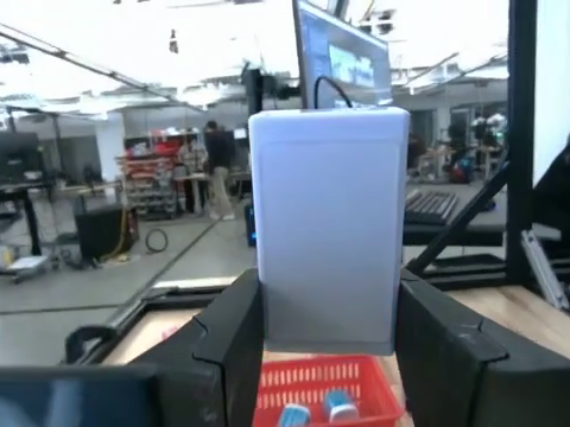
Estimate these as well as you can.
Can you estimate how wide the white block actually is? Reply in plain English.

Around 1.4 inches across.

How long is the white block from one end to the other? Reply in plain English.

About 2.4 inches.

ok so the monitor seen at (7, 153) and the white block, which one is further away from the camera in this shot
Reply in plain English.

The monitor is deeper.

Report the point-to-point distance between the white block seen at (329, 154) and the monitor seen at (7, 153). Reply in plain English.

Looks like 161.6 inches.

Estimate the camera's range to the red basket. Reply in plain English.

About 17.1 inches from the camera.

